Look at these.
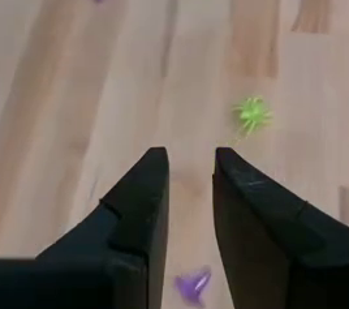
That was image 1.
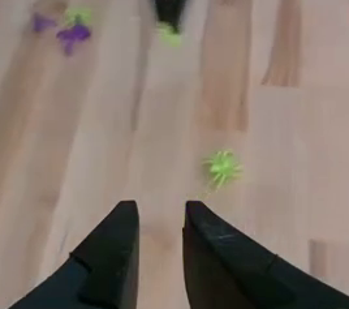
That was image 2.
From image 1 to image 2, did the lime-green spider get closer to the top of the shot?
no
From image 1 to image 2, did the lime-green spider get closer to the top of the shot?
no
